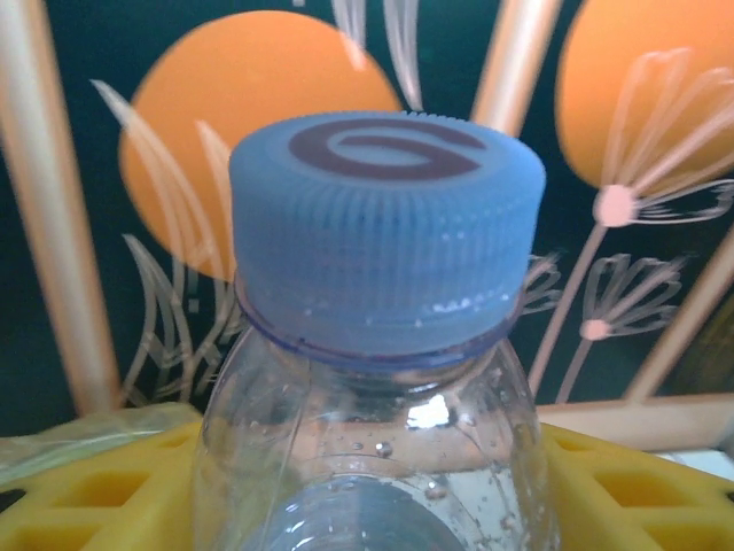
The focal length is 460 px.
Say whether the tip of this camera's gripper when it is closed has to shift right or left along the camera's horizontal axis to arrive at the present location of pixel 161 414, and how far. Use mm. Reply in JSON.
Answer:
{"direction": "left", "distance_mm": 144}

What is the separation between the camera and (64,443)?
0.293 meters

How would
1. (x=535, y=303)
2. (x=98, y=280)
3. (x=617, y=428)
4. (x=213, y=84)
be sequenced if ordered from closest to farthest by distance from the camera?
(x=213, y=84)
(x=98, y=280)
(x=535, y=303)
(x=617, y=428)

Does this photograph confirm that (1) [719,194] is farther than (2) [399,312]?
Yes

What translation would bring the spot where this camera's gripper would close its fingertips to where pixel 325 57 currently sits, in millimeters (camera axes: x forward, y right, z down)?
(236, -30, -195)

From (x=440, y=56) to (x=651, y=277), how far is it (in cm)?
36.9

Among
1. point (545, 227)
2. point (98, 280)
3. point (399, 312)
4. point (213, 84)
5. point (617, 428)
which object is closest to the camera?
point (399, 312)

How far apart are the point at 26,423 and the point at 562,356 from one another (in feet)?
2.002

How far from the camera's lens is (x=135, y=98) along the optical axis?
320 mm

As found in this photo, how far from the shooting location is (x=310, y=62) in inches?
12.97

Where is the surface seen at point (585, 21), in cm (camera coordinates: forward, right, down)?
(34.9, 17.2, -20.0)

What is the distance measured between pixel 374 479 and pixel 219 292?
1.238ft

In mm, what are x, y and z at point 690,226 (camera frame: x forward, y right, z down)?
(490, 356, -56)

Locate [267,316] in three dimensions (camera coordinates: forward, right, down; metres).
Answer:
(0.074, -0.016, 0.006)

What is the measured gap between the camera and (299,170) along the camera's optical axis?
0.070m

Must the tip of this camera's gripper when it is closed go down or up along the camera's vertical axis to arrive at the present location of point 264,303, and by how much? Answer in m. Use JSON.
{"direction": "up", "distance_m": 0.030}

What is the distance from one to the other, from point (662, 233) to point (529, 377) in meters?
0.228

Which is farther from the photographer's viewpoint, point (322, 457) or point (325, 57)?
point (325, 57)

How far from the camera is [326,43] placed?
1.064 feet

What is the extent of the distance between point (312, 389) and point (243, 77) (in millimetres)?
312

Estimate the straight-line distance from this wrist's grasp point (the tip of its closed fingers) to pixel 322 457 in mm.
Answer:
26

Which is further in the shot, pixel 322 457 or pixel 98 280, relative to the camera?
pixel 98 280

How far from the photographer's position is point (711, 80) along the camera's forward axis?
0.397 metres

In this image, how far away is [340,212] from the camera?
0.065 metres

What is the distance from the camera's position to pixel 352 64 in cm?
33.6

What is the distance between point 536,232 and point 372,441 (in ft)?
1.395

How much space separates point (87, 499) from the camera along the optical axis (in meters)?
0.070
